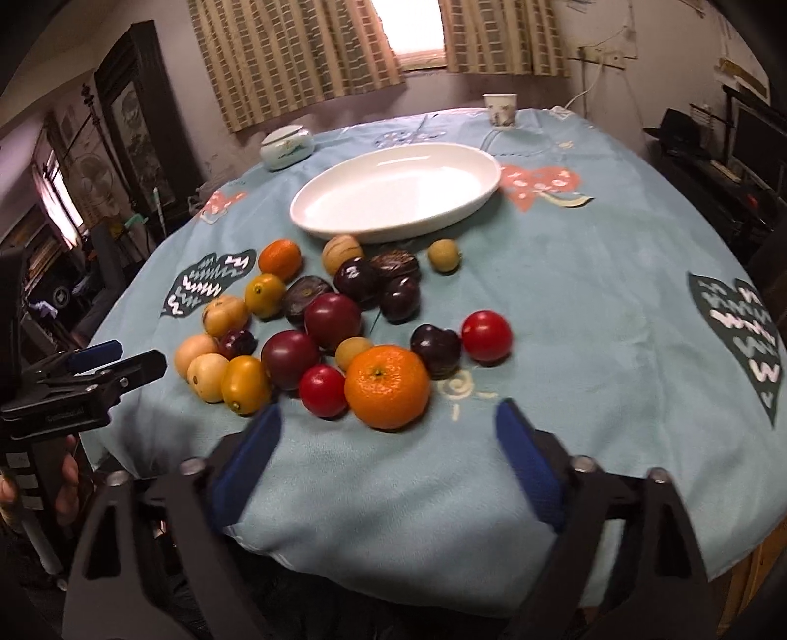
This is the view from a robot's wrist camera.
the large orange mandarin @ (386, 385) width ... 4.3 centimeters.
nearer item, the large orange mandarin @ (386, 385) vs the white oval dish @ (392, 194) ... The large orange mandarin.
